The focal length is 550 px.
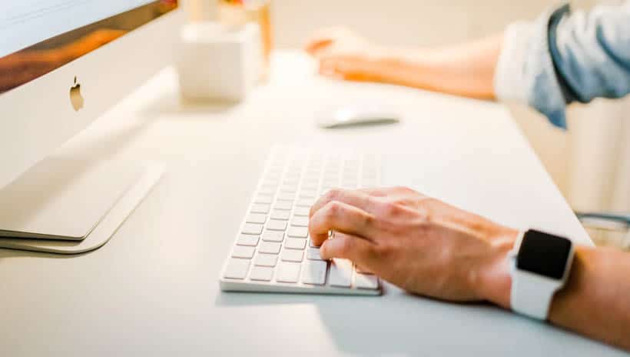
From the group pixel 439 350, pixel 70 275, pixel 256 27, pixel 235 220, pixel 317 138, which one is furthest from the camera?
pixel 256 27

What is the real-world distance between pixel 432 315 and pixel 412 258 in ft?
0.16

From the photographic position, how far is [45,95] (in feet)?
1.62

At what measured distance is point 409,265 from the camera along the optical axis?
45 centimetres

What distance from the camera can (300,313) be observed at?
43 cm

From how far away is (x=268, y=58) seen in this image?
3.59ft

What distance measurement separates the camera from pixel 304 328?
1.36 feet

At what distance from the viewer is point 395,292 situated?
45 centimetres

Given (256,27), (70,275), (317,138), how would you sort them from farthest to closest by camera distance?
(256,27)
(317,138)
(70,275)

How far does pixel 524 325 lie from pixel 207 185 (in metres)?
0.38

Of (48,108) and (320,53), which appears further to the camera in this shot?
(320,53)

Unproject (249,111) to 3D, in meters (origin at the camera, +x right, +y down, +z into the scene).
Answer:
(-0.11, -0.11, 0.90)

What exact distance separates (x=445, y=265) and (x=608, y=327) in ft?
0.40

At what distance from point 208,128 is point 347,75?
352 mm

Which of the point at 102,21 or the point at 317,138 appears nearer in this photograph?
the point at 102,21

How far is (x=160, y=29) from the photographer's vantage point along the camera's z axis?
0.79m

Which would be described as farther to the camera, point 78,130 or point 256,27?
point 256,27

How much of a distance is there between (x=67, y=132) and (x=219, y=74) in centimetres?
41

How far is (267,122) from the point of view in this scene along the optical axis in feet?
2.78

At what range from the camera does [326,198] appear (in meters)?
0.51

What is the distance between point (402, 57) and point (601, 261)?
0.65 meters

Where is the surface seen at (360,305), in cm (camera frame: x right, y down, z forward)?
(4, 10, 44)

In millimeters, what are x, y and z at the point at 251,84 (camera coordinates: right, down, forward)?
(-113, -168, 984)
